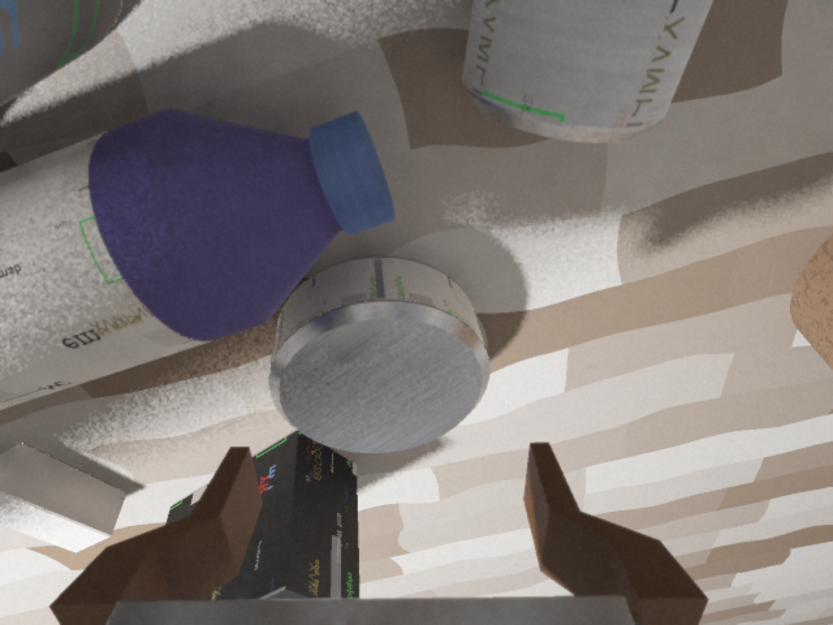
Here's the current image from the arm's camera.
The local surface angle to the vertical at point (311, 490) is 0 deg.
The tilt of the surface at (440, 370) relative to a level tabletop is 0 deg.
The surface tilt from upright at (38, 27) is 0 deg.
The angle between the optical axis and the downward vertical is 41 deg.
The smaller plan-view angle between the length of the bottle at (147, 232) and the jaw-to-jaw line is 16 deg.
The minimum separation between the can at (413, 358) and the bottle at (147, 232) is 1.3 centimeters.
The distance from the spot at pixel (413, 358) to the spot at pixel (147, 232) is 9.6 centimeters.
